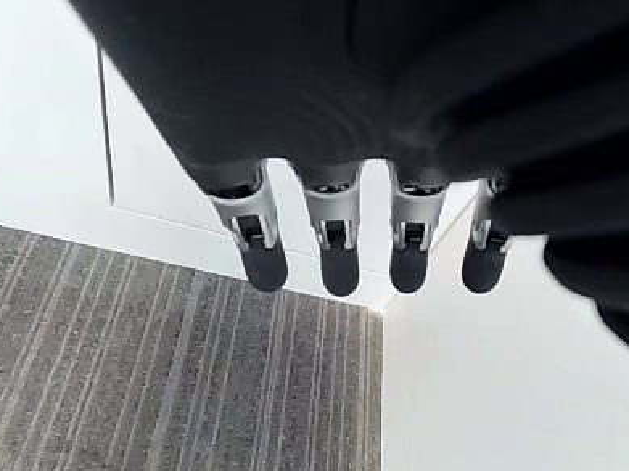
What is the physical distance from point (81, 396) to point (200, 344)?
132 millimetres

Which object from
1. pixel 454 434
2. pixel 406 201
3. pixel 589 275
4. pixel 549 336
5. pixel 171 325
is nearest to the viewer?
pixel 589 275

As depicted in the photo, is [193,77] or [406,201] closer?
[193,77]

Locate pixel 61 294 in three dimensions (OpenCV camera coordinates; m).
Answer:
(-0.292, 0.071, 0.637)

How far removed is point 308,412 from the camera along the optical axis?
627mm

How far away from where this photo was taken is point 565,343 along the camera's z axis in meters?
0.332

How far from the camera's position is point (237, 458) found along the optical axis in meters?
0.580

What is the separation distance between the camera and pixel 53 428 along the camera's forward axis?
1.829 ft

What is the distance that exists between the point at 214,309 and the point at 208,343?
0.155 ft

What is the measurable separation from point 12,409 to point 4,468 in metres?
0.058

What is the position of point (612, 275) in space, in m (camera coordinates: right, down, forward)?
(0.042, 0.006, 0.063)

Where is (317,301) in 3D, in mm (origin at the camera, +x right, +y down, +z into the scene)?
(6, 95, 716)

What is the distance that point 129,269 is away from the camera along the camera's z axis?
676 millimetres

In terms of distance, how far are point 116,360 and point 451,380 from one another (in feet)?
1.266

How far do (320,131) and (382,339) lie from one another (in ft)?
2.175

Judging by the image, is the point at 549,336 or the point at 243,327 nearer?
the point at 549,336

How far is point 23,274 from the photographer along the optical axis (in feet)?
2.101

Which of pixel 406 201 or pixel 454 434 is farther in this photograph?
pixel 454 434

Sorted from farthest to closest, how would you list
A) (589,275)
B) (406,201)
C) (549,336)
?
1. (549,336)
2. (406,201)
3. (589,275)

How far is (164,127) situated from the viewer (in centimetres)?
8.5

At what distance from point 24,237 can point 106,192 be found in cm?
13.3

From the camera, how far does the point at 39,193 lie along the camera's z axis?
62.8cm

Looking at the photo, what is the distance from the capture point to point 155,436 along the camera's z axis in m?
0.574
